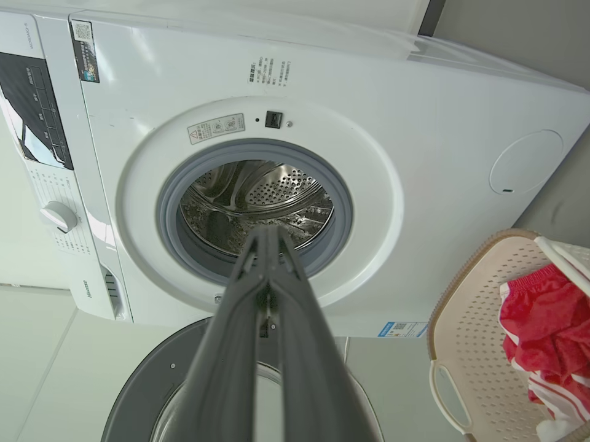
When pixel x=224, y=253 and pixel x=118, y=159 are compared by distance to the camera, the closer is pixel x=118, y=159.
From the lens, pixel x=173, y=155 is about 429 millimeters away.
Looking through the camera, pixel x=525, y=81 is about 417 millimeters away.
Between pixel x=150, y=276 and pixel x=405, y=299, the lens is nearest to pixel x=150, y=276.
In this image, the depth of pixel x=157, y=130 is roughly 390 millimeters.
